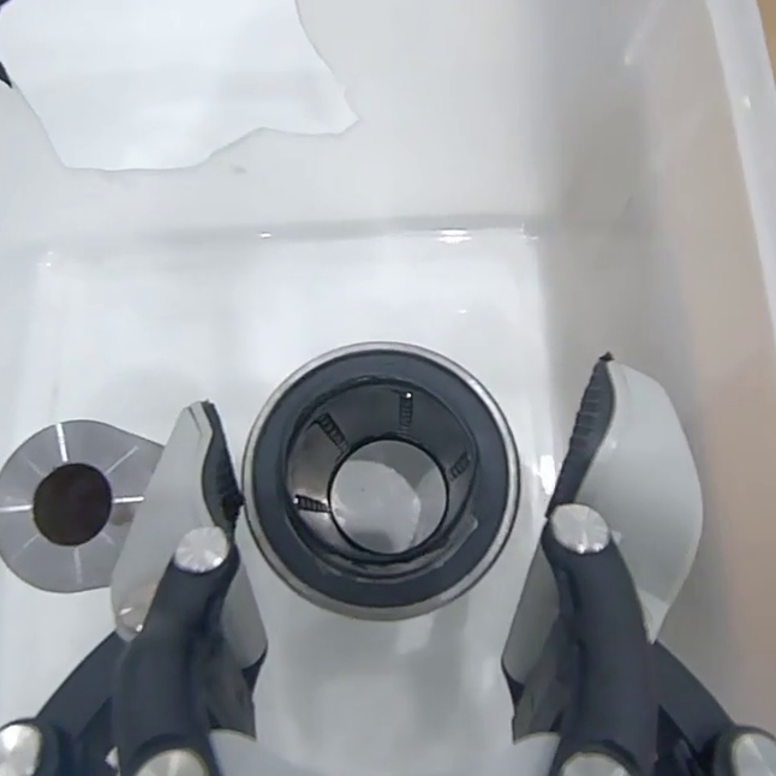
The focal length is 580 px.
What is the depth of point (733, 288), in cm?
9.5
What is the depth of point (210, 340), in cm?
18.7
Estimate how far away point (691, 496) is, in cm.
9.4
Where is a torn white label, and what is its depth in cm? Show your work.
Location: (127, 73)
Edges: (13, 80), (330, 72)
Apparent size = √((330 − 13)² + (80 − 72)²) = 317 px
Actual size ≈ 7.2 cm
Depth = focal length × actual size ÷ apparent size = 580 × 7.2 ÷ 317 = 13.2 cm
